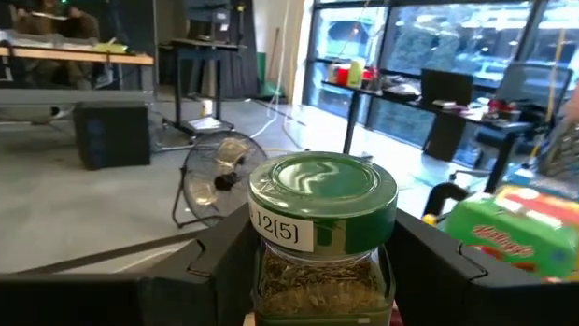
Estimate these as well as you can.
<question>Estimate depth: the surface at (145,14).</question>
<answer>It's 2.79 m away.</answer>
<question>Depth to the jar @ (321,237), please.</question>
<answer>That's 0.07 m.</answer>
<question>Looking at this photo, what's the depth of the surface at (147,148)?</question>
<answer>It's 2.44 m away.</answer>
